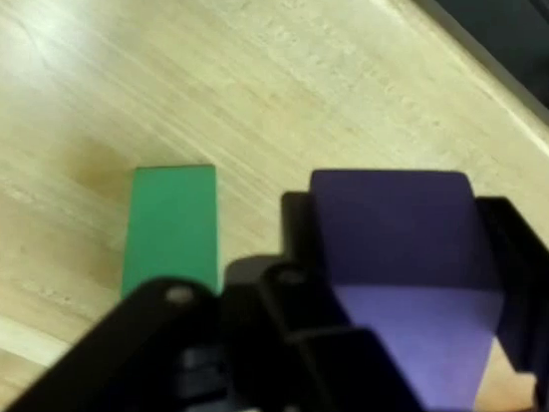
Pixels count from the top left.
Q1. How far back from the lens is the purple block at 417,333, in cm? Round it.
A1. About 15 cm.

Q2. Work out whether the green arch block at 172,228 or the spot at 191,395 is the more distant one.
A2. My answer is the green arch block at 172,228.

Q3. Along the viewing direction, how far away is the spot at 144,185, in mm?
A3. About 318 mm.

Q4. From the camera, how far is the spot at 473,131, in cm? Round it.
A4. Looks like 32 cm.

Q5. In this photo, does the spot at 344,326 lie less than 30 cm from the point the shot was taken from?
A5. Yes.

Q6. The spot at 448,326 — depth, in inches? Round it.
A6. 6 in, roughly.

